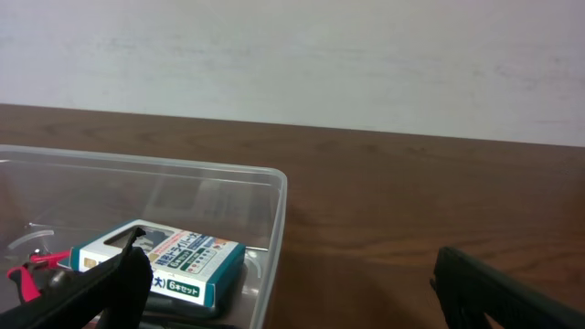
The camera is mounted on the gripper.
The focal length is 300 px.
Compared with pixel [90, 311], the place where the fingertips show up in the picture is higher.
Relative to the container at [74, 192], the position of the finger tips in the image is lower.
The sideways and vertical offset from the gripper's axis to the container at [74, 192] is 22.0cm to the left and 8.0cm down.
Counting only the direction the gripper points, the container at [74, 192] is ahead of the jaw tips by 18.6cm.
